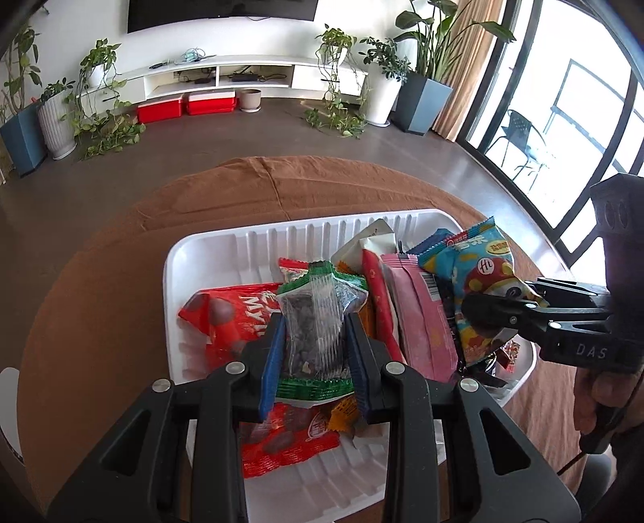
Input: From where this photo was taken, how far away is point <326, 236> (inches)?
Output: 7.8 inches
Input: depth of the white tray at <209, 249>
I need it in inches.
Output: 6.4 inches
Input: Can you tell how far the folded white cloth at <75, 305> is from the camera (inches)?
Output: I can't find the folded white cloth in this picture.
